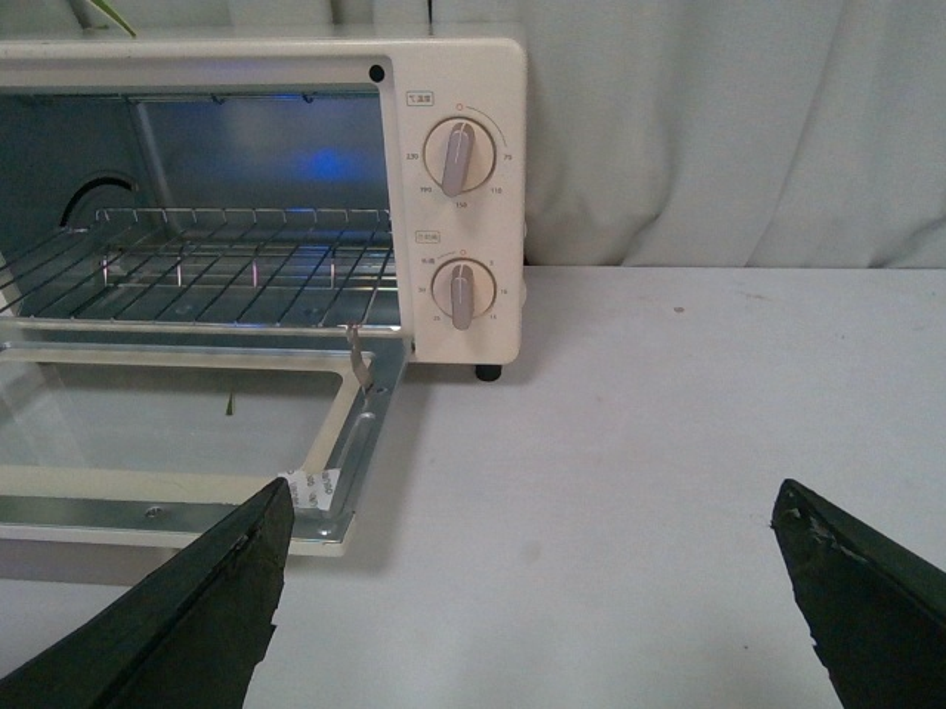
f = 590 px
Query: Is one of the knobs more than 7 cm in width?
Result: No.
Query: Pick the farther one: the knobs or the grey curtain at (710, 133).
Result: The grey curtain.
